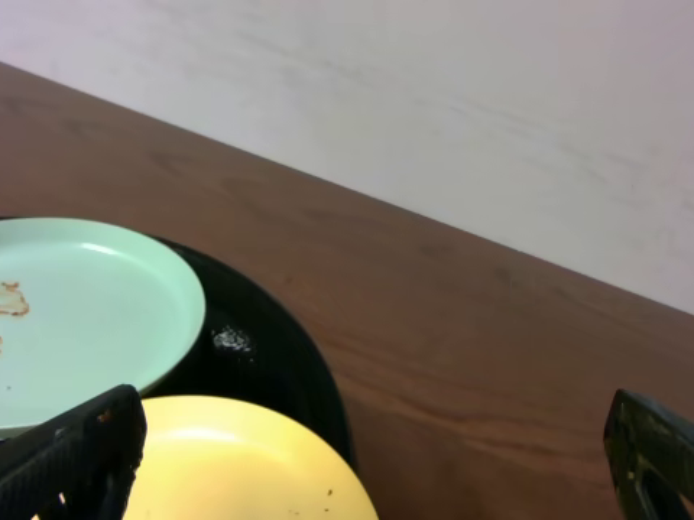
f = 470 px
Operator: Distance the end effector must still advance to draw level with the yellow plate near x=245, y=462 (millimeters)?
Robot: 106 millimeters
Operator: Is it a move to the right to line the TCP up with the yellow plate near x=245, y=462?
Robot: No
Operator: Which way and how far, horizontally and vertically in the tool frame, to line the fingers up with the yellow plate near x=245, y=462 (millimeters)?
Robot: 65 millimeters left / 128 millimeters down
